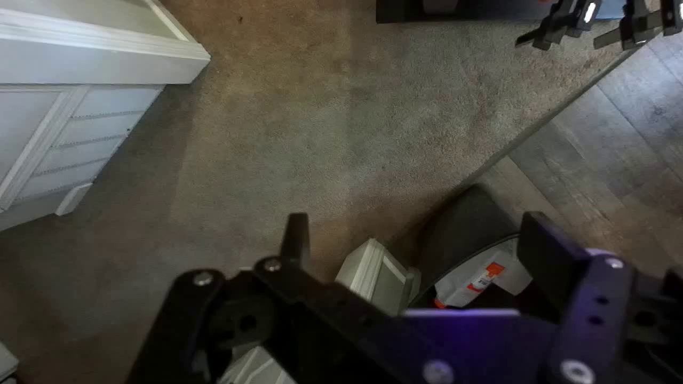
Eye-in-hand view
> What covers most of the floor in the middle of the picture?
Most of the floor is covered with brownish-grey carpet.
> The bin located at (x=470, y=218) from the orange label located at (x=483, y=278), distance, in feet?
0.7
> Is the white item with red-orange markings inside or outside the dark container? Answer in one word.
Inside
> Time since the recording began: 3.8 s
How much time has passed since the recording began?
3.8 seconds
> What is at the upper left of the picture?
A piece of white furniture
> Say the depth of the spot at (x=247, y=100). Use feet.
4.4
